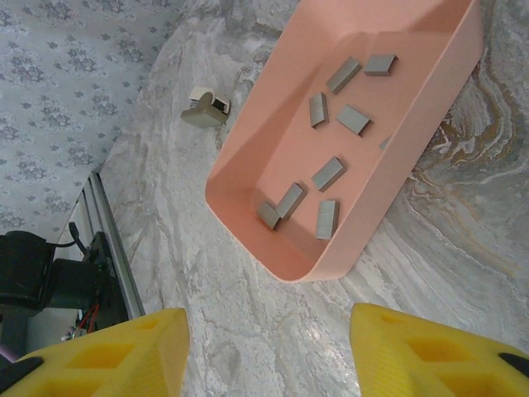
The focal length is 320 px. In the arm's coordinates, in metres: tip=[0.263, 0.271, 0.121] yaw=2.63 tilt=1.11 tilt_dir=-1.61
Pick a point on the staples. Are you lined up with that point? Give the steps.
Staples: pixel (328, 173)
Where the gripper would land if it went straight down: (411, 337)
Gap right in the picture ≈ -0.029 m
Gap up in the picture ≈ 0.104 m
Picture right, in the arm's axes = (cos(yaw), sin(yaw)) = (cos(2.63), sin(2.63)) = (-0.872, 0.490)
Picture up, in the arm's axes = (-sin(yaw), cos(yaw)) = (-0.490, -0.872)
Move = gap right × picture right + gap up × picture up = -0.029 × (-0.872, 0.490) + 0.104 × (-0.490, -0.872) = (-0.026, -0.105) m
Target = tip + move = (0.263, 0.271) + (-0.026, -0.105) = (0.237, 0.166) m
Distance to move = √((-0.026)² + (-0.105)²) = 0.108 m
Lined up (within 0.02 m)? 0.108 ≥ 0.02, so no
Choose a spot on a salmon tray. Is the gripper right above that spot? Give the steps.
Salmon tray: pixel (264, 131)
Where the gripper would land if it went straight down: (411, 337)
Gap right in the picture ≈ -0.074 m
Gap up in the picture ≈ 0.158 m
Picture right, in the arm's axes = (cos(yaw), sin(yaw)) = (cos(2.63), sin(2.63)) = (-0.872, 0.490)
Picture up, in the arm's axes = (-sin(yaw), cos(yaw)) = (-0.490, -0.872)
Move = gap right × picture right + gap up × picture up = -0.074 × (-0.872, 0.490) + 0.158 × (-0.490, -0.872) = (-0.013, -0.174) m
Target = tip + move = (0.263, 0.271) + (-0.013, -0.174) = (0.250, 0.097) m
Distance to move = √((-0.013)² + (-0.174)²) = 0.174 m
Lined up (within 0.02 m)? 0.174 ≥ 0.02, so no
